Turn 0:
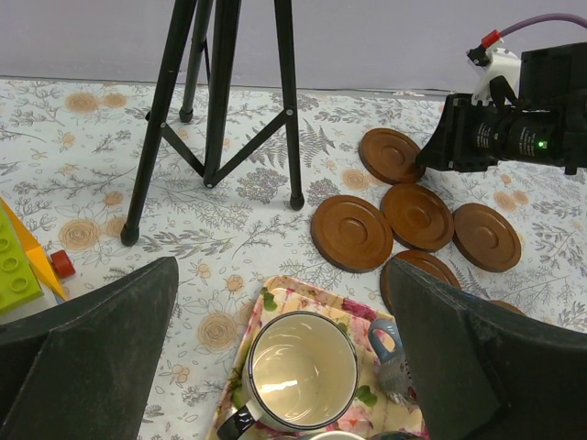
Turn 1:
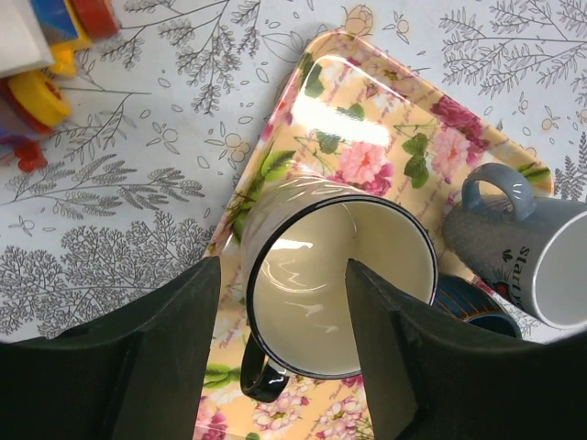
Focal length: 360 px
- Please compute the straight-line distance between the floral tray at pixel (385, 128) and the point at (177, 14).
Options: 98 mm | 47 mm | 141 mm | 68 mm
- 141 mm
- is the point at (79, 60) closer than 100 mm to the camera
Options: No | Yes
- No
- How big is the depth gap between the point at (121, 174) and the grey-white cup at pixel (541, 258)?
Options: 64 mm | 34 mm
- 34 mm
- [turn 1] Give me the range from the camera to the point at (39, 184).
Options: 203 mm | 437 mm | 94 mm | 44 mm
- 203 mm
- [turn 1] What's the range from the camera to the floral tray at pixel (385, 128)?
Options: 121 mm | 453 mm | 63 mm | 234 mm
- 234 mm
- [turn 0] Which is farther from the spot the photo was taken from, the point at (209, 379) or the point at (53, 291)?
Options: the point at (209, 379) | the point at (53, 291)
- the point at (209, 379)
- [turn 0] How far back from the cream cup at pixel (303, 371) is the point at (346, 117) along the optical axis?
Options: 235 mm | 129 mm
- 235 mm
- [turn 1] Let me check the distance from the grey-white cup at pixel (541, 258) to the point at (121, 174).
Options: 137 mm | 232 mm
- 232 mm
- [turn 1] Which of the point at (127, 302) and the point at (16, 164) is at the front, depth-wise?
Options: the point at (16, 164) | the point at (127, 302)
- the point at (16, 164)
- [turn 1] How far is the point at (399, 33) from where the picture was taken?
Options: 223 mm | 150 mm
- 223 mm
